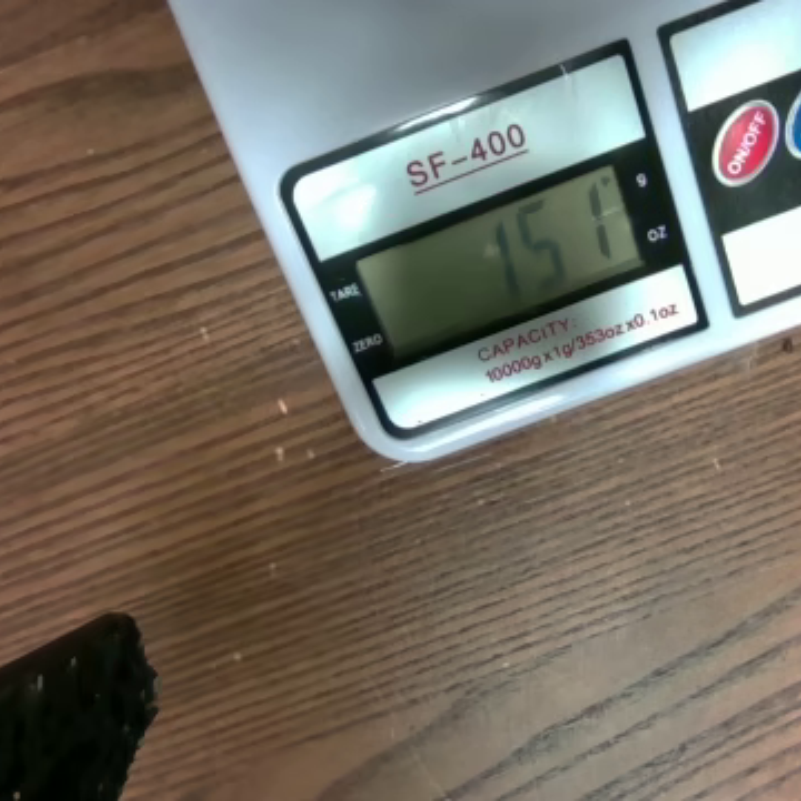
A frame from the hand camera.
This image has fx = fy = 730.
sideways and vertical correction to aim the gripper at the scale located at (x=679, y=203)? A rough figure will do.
right 1 inch; up 2 inches

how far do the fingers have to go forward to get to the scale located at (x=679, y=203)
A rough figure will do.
~3 inches

